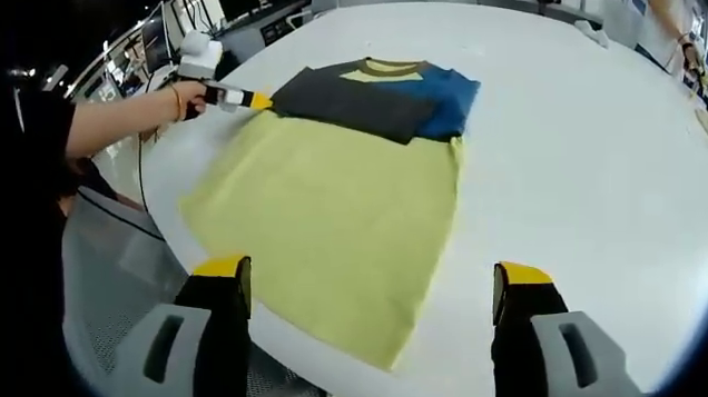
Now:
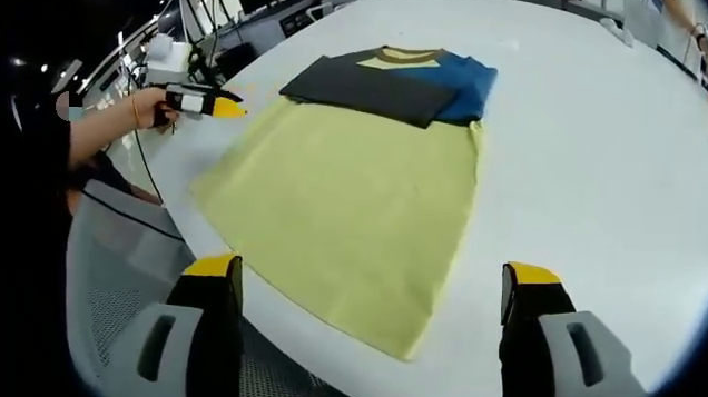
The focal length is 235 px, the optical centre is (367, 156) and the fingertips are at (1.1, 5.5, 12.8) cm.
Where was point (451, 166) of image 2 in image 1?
[429, 179]
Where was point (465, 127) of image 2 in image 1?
[446, 143]
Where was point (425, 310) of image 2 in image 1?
[408, 323]
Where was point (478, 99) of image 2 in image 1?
[459, 113]
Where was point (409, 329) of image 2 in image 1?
[392, 342]
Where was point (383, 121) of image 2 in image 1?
[365, 137]
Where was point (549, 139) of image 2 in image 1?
[526, 148]
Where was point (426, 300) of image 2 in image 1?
[408, 314]
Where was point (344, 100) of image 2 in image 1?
[327, 115]
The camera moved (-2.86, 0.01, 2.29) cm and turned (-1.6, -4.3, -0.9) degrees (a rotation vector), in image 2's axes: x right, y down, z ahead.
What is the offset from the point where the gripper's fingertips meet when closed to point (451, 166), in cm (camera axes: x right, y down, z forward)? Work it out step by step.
In image 1: (429, 179)
Lens distortion: too large to triangulate
Depth ≈ 22.6 cm
Right of the camera ≈ 8.4 cm
Down from the camera ≈ 0.9 cm
From the fingertips = (right, down, depth) - fingertips = (8.4, 0.9, 22.6) - (1.1, 5.5, 12.8) = (7.3, -4.6, 9.8) cm
Is that point where the fingertips would close? no
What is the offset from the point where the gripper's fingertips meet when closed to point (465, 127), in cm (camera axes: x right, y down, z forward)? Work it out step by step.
In image 1: (446, 143)
Lens distortion: too large to triangulate
Depth ≈ 25.6 cm
Right of the camera ≈ 11.5 cm
Down from the camera ≈ -3.5 cm
From the fingertips = (right, down, depth) - fingertips = (11.5, -3.5, 25.6) - (1.1, 5.5, 12.8) = (10.4, -9.0, 12.8) cm
Is that point where the fingertips would close? no
